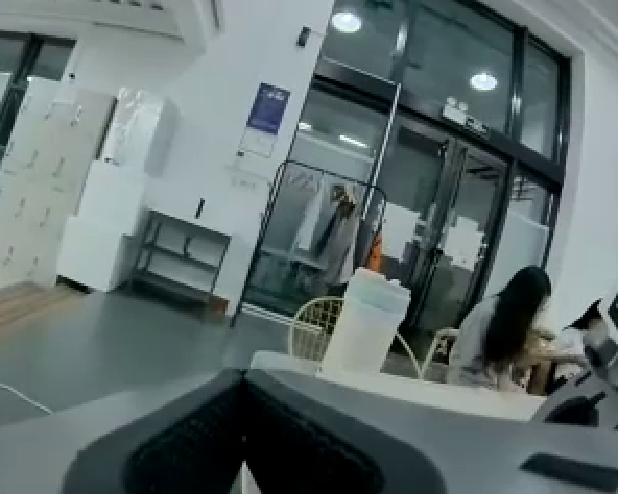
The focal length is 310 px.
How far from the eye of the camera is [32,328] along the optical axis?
4.409 ft

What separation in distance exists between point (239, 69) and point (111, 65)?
4.119ft

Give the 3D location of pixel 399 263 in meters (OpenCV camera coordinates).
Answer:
(0.955, 0.180, 3.362)

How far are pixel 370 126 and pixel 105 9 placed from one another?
2.97 meters

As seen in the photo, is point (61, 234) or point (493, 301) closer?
point (493, 301)

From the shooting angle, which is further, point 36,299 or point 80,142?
point 80,142

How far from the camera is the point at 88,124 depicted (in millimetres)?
1988

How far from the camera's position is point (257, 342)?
7.698 feet

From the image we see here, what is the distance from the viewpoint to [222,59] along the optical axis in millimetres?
2527

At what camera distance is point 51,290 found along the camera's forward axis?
6.369 feet

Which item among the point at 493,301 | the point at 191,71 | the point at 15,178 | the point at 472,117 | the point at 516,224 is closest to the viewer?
the point at 493,301

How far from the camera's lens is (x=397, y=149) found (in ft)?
10.66

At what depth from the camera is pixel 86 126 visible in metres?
1.99

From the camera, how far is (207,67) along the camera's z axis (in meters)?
2.51

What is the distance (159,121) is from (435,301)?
3296 mm

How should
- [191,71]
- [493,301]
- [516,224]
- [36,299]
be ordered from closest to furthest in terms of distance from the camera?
1. [493,301]
2. [36,299]
3. [191,71]
4. [516,224]

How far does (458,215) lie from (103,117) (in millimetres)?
3624

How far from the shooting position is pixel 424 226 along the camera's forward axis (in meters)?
3.37

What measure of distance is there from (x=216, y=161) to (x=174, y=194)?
48.0 centimetres

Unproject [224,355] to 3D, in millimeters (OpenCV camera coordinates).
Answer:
(-530, 719, 1965)

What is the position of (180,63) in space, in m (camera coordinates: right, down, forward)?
(-1.132, -1.708, 2.451)

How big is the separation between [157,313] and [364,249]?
6.375ft
